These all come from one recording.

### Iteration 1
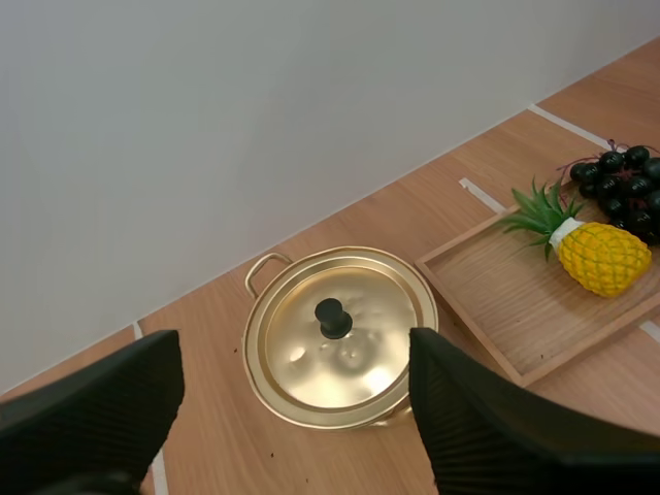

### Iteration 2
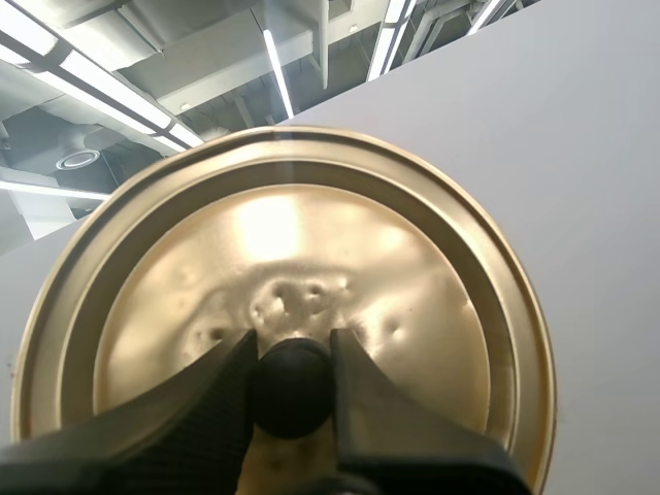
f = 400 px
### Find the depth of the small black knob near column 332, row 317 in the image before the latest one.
About 32 cm.

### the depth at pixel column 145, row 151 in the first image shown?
About 38 cm.

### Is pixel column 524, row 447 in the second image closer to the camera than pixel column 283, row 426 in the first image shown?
Yes.

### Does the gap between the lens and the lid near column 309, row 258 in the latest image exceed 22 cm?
No.

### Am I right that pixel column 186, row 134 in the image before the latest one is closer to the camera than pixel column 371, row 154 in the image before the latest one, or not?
Yes.

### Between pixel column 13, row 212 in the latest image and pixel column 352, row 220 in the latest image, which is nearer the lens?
Pixel column 352, row 220 in the latest image.

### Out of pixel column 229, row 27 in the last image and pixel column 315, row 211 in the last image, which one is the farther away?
Pixel column 229, row 27 in the last image.

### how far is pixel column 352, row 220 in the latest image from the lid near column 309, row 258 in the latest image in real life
About 2 cm.

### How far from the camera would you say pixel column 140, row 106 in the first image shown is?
About 35 cm.

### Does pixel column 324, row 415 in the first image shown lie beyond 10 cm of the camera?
Yes.

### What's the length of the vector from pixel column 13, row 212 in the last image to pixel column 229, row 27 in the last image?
About 136 cm.

